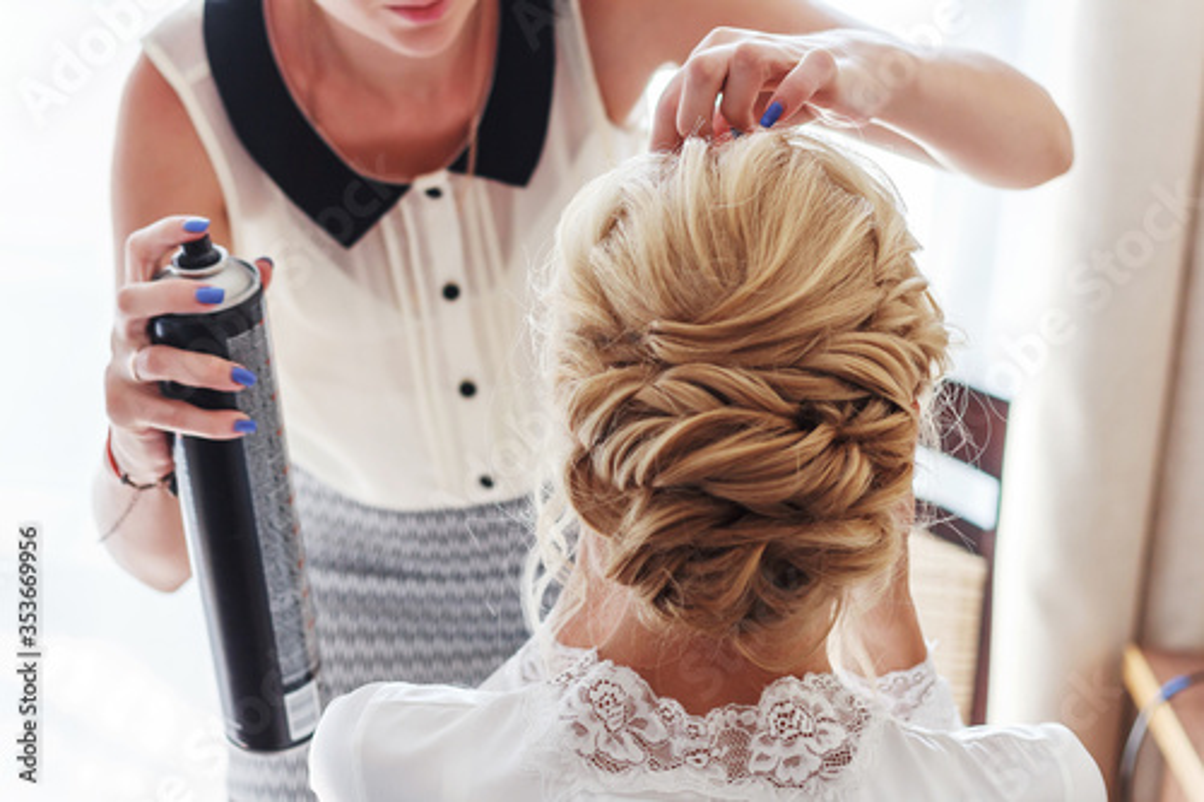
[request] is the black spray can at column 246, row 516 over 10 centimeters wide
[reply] nope
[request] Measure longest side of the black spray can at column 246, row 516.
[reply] around 27 centimeters
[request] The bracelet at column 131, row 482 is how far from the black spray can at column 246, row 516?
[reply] Approximately 12 centimeters.
